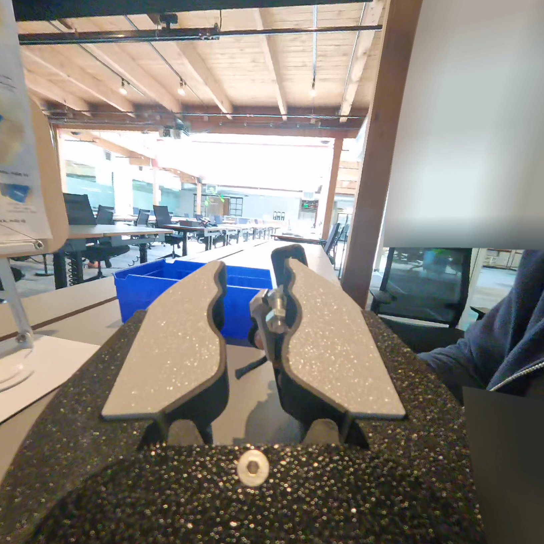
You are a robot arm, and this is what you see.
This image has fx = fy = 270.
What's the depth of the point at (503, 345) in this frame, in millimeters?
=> Its depth is about 331 mm.
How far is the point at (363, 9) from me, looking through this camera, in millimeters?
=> I'd say 3352 mm.
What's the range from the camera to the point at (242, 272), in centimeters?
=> 67.5 cm, roughly.
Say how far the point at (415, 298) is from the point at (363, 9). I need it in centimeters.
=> About 358.8 cm, straight-line.
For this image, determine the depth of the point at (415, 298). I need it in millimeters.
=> That's 1657 mm.
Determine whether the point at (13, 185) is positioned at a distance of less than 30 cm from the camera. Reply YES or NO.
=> NO
